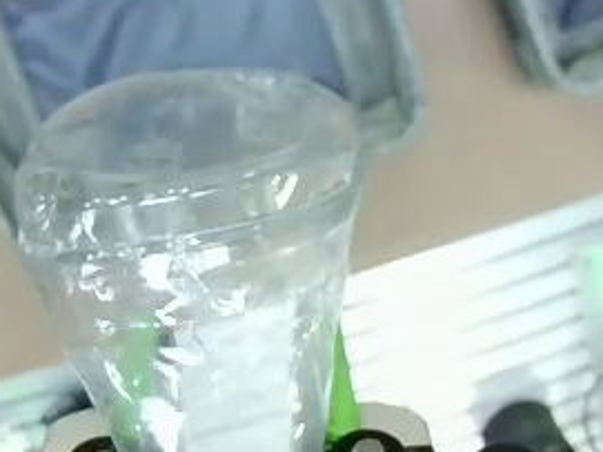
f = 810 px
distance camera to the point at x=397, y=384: 80.2 centimeters
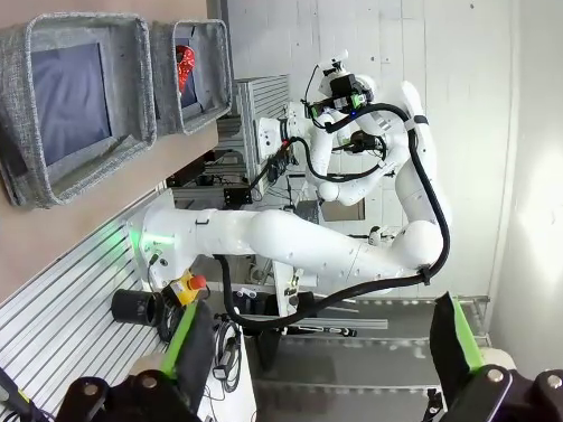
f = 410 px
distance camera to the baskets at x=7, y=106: 35.9 centimeters
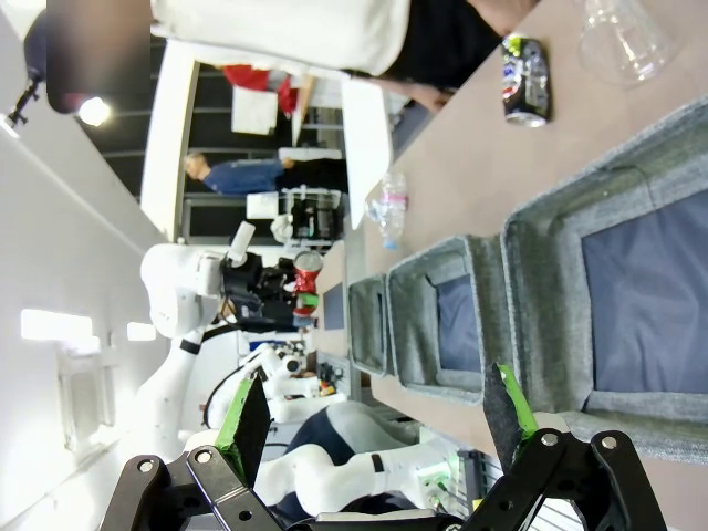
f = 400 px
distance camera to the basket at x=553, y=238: 40.4 centimeters
